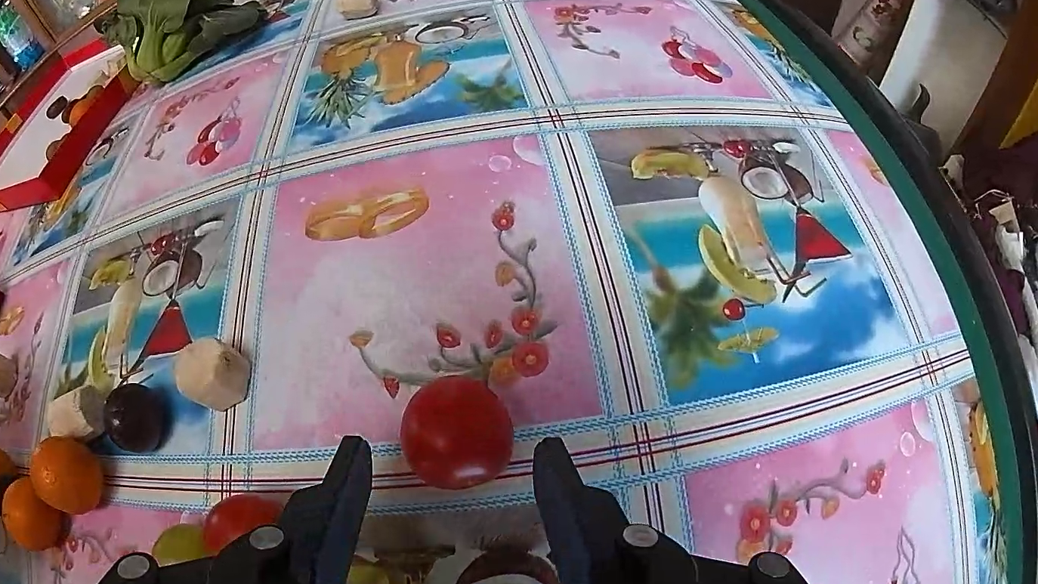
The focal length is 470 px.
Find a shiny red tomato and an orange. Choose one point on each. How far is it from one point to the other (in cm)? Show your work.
Shiny red tomato: pixel (456, 427), depth: about 12.2 cm
Orange: pixel (66, 471), depth: about 13.3 cm
Gap across the image: about 15.9 cm
Depth gap = 13.3 - 12.2 = 1.1 cm
Distance = sqrt(gap across the image^2 + depth gap^2) = sqrt(15.9^2 + 1.1^2) = 15.9 cm
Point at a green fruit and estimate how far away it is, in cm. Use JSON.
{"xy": [179, 543], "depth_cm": 12.1}
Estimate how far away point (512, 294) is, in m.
0.165
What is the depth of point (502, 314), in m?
0.162
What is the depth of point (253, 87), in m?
0.262
